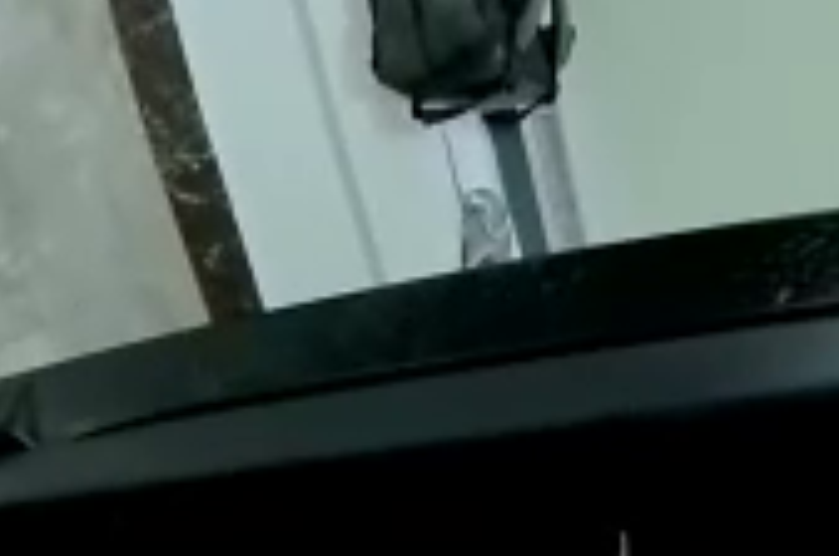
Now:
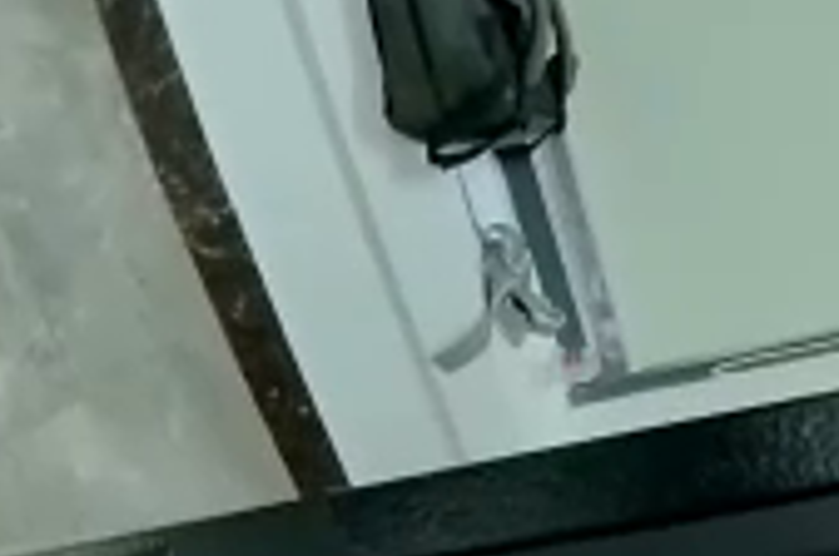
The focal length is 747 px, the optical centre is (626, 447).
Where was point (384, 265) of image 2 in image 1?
[362, 220]
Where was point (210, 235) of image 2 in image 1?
[189, 180]
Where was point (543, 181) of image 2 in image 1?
[532, 152]
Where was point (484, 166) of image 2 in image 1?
[470, 127]
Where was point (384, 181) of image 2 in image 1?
[367, 135]
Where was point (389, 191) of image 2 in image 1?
[372, 145]
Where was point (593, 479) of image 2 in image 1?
[481, 306]
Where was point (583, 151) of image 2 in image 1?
[573, 130]
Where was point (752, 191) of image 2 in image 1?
[740, 176]
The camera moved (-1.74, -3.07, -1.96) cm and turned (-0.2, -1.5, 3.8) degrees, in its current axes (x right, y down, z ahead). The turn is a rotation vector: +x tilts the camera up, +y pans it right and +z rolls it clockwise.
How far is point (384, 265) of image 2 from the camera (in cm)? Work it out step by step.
In image 1: (362, 220)
Lens distortion: too large to triangulate
Estimated depth ≈ 88.8 cm
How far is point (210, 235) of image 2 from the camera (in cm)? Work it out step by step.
In image 1: (189, 180)
Lens distortion: too large to triangulate
Estimated depth ≈ 90.4 cm
